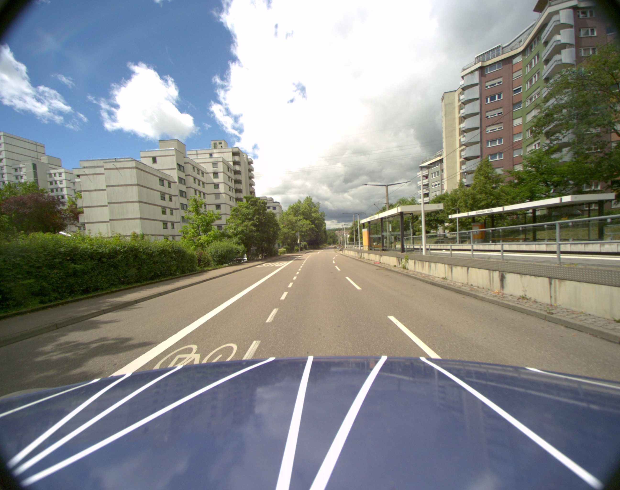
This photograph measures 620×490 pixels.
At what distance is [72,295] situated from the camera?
7.31 metres

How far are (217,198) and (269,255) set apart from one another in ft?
115

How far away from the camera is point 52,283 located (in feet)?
20.9

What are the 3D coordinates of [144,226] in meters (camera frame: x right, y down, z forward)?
(-28.04, -3.51, 36.72)

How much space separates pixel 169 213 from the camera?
4320 cm

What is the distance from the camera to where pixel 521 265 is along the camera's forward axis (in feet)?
19.6

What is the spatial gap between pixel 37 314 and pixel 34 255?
1.65 m

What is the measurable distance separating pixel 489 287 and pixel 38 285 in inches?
495

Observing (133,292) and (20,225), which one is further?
(20,225)

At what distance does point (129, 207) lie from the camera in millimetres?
35871

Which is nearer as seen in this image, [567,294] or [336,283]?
[567,294]

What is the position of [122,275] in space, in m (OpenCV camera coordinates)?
(-7.51, 1.11, 8.65)

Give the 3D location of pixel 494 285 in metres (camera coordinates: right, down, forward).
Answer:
(4.95, 1.03, 5.87)

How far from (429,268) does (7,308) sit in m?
13.3

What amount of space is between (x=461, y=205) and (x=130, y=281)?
123 feet

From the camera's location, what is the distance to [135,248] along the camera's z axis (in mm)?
9213

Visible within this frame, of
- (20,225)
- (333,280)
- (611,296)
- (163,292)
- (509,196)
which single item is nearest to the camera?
(611,296)

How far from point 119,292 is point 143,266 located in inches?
65.2

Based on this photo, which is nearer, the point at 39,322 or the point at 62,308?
the point at 39,322

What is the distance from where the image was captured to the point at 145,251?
9856 millimetres

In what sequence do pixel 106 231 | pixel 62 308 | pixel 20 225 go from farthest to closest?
pixel 20 225 > pixel 106 231 > pixel 62 308

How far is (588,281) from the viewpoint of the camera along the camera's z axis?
3.83 meters

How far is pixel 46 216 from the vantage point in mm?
40444
